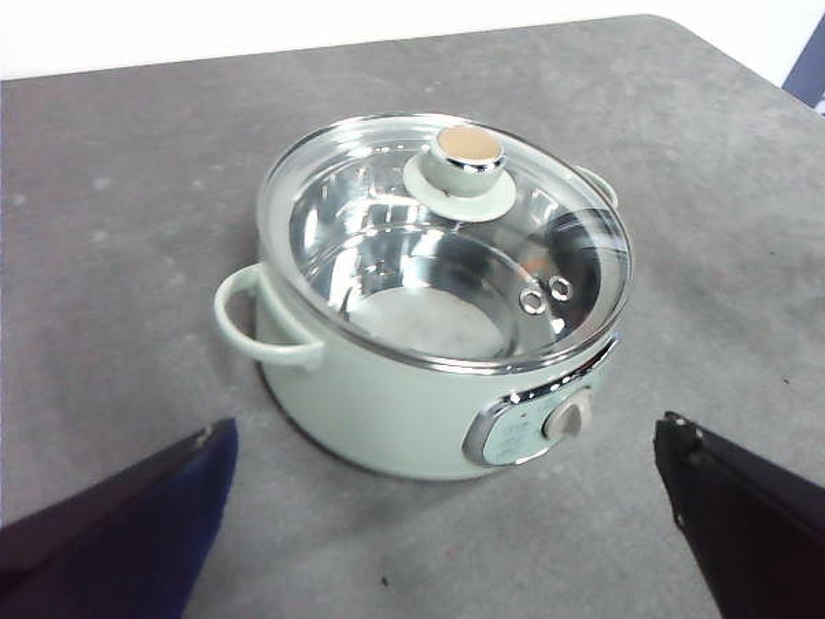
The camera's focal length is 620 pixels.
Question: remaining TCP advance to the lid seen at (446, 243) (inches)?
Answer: 14.2

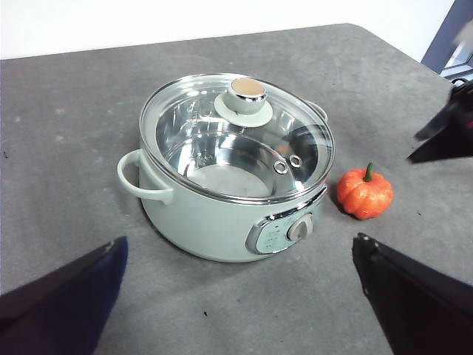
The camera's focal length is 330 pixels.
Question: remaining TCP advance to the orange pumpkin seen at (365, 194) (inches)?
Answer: 13.5

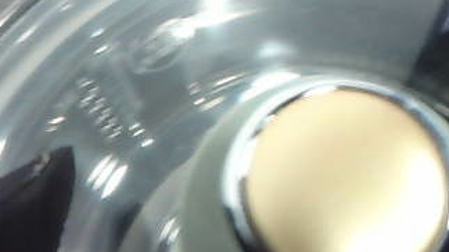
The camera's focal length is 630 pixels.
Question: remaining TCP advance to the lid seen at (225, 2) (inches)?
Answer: 4.0

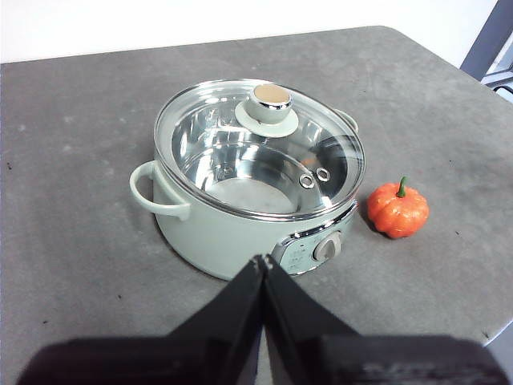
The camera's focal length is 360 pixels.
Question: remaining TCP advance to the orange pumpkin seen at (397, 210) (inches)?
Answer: 13.4

